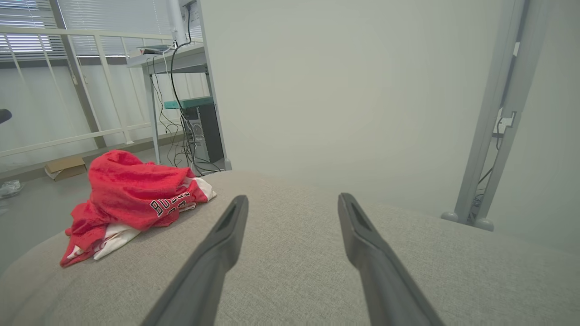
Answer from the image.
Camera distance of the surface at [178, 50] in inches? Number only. 43
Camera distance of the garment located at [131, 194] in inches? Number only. 12
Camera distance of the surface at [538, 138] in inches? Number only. 17
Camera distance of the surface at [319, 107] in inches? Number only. 28
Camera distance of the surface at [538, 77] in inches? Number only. 16
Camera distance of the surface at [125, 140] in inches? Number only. 94
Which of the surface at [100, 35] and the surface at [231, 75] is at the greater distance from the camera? surface at [100, 35]
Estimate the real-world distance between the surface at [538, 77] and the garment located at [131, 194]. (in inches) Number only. 29
